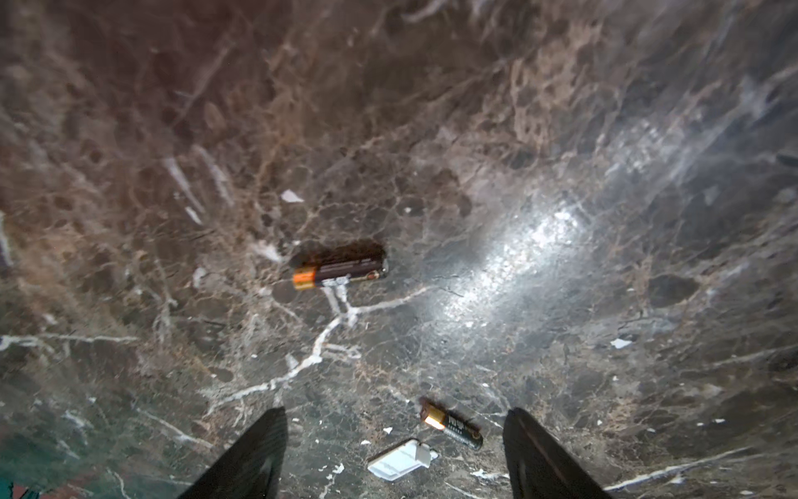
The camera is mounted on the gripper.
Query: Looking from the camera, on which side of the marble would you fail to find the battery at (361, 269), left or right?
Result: right
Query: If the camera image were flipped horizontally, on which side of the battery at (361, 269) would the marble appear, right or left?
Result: left
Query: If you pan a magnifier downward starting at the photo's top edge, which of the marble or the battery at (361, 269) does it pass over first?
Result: the marble
